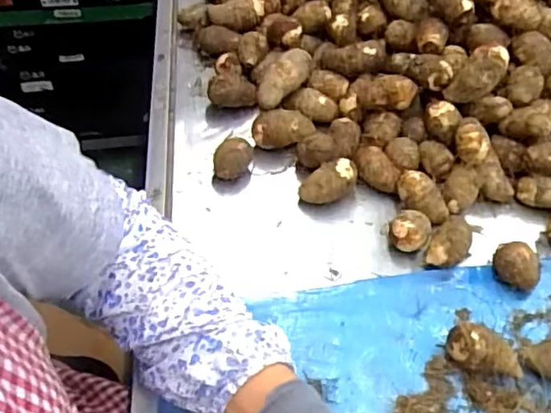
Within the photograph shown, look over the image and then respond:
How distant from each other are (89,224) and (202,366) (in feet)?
0.36

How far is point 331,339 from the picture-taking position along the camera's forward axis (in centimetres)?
47.1

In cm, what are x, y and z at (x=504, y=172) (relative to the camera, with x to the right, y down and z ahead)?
(23.2, -3.5, 58.6)

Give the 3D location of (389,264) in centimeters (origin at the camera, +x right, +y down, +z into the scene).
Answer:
(10.4, 5.4, 53.1)

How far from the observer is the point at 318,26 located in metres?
0.68

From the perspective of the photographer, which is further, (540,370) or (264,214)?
(264,214)

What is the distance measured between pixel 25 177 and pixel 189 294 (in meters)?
0.13

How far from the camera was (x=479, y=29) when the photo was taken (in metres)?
0.60

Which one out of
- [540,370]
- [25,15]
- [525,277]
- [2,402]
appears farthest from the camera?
[25,15]

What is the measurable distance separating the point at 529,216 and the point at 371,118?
0.19 m

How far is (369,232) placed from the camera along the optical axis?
550 millimetres

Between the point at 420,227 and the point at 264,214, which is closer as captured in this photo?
the point at 420,227

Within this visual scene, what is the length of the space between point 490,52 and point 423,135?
4.02 inches

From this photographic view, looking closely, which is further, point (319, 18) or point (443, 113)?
point (319, 18)

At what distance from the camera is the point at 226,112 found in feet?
2.13

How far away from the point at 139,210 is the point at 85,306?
0.250 ft

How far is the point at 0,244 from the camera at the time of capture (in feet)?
0.98

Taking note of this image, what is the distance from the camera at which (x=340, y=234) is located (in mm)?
550

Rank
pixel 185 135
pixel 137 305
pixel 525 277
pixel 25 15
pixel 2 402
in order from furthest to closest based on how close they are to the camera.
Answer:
1. pixel 25 15
2. pixel 185 135
3. pixel 525 277
4. pixel 137 305
5. pixel 2 402

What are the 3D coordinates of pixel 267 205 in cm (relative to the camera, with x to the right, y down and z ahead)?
(-0.8, -0.1, 57.7)

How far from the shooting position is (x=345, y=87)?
24.94 inches

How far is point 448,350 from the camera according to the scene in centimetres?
45.9

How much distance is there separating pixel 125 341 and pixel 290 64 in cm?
33.9
